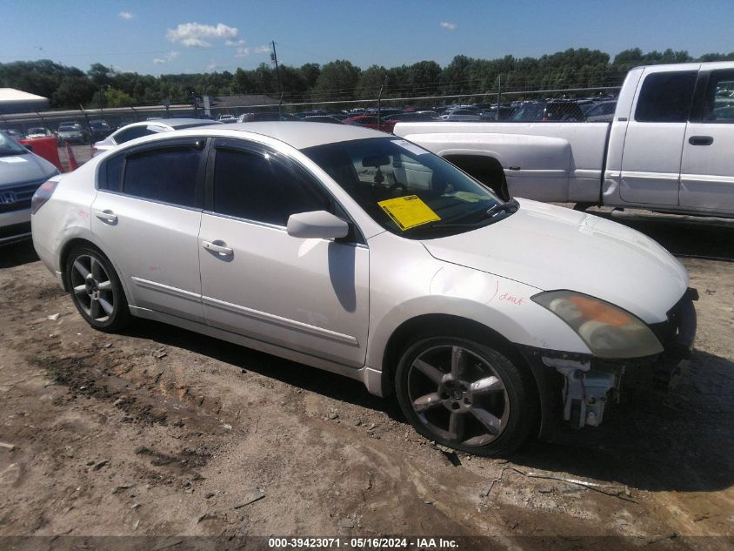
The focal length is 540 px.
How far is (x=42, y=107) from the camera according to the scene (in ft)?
207

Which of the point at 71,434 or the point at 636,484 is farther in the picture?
the point at 71,434

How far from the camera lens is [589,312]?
235 cm

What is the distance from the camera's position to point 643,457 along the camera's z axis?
266 centimetres

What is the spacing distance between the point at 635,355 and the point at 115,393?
9.82 feet

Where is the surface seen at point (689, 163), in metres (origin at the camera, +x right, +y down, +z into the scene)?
(3.42, -1.19, 5.68)

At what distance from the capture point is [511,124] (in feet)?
21.0

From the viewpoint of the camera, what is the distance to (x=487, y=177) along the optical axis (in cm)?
671

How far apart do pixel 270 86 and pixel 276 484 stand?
80.7m

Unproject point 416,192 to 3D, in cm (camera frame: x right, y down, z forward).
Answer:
(30, -50, 327)

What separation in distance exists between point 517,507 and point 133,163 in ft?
10.9

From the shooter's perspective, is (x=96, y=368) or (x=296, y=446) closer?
(x=296, y=446)

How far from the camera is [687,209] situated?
229 inches

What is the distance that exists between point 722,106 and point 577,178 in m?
1.53

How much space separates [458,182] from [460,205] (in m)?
0.38

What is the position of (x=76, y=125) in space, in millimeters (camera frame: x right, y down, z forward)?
(-17510, -9005, 32233)

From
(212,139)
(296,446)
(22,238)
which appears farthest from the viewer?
(22,238)

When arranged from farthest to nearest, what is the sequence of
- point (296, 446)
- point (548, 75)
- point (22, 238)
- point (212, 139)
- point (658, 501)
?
point (548, 75), point (22, 238), point (212, 139), point (296, 446), point (658, 501)

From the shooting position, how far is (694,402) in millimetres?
3110

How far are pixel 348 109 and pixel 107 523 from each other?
23319 millimetres

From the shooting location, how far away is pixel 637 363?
7.56 feet

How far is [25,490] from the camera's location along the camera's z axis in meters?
2.52

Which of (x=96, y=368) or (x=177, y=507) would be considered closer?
(x=177, y=507)
